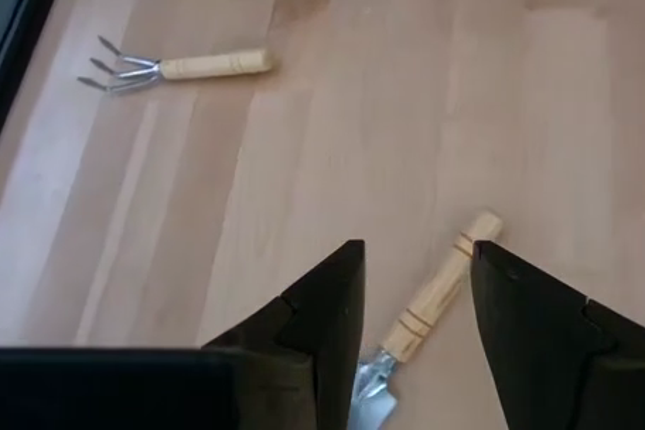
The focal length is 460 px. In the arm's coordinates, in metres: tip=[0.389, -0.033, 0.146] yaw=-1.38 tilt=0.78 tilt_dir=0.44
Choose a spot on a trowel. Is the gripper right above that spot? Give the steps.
Trowel: at (429, 317)
Going straight down, the gripper lands at: (464, 322)
Error right in the picture ≈ -0.019 m
Error up in the picture ≈ 0.003 m
Picture right, in the arm's axes = (cos(yaw), sin(yaw)) = (cos(-1.38), sin(-1.38)) = (0.190, -0.982)
Picture up, in the arm's axes = (-sin(yaw), cos(yaw)) = (0.982, 0.190)
Move = error right × picture right + error up × picture up = -0.019 × (0.190, -0.982) + 0.003 × (0.982, 0.190) = (-0.001, 0.019) m
Target = tip + move = (0.389, -0.033) + (-0.001, 0.019) = (0.388, -0.014) m
Distance to move = √((-0.001)² + 0.019²) = 0.019 m
Lined up (within 0.02 m)? 0.019 < 0.02, so yes
